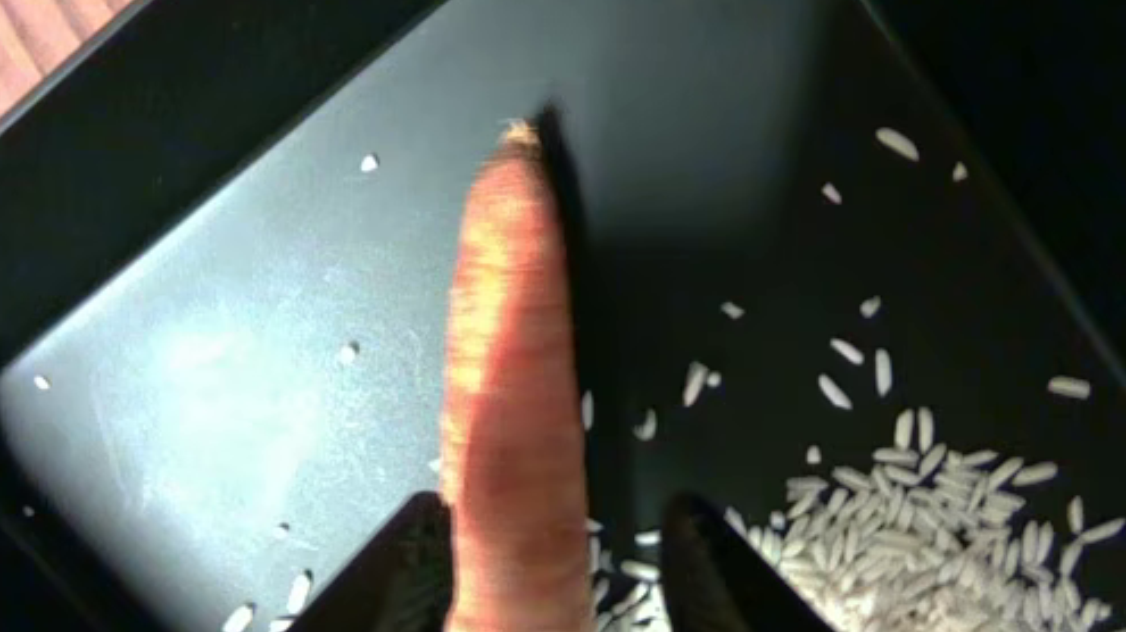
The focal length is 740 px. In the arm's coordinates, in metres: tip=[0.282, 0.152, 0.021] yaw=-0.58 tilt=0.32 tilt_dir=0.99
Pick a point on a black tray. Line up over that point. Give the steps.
Black tray: pixel (667, 28)
Going straight down, the gripper lands at: (542, 491)
Error right in the picture: about 0.019 m
Error up in the picture: about 0.068 m
Picture right, in the arm's axes = (cos(yaw), sin(yaw)) = (cos(-0.58), sin(-0.58)) = (0.836, -0.548)
Picture up, in the arm's axes = (-sin(yaw), cos(yaw)) = (0.548, 0.836)
Move = error right * picture right + error up * picture up = 0.019 * (0.836, -0.548) + 0.068 * (0.548, 0.836) = (0.053, 0.046) m
Goal = tip + move = (0.282, 0.152) + (0.053, 0.046) = (0.335, 0.198) m
Length of the move = sqrt(0.053^2 + 0.046^2) = 0.070 m
Lined up before moving (within 0.02 m)? 0.070 >= 0.02, so no
